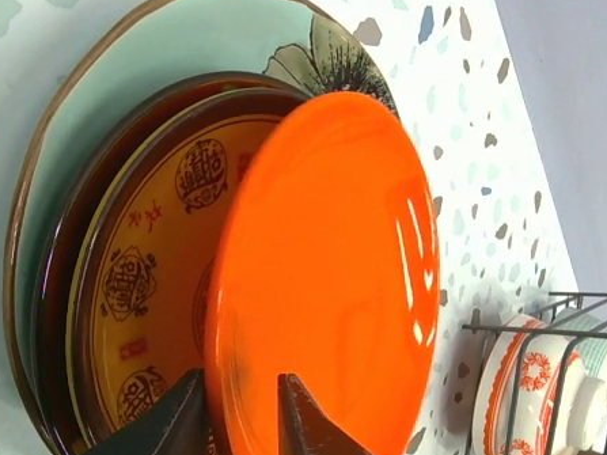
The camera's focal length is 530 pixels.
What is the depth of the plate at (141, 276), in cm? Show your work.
Physical size ≈ 10.7 cm
Opposite edges: (91, 435), (224, 93)
Size in the image = sqrt((224 - 91)^2 + (435 - 93)^2) = 367 px
Depth = focal length * physical size / size in the image = 530 * 10.7 / 367 = 15.5 cm
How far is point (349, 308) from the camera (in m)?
0.217
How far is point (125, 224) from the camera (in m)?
0.151
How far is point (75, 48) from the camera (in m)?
0.159
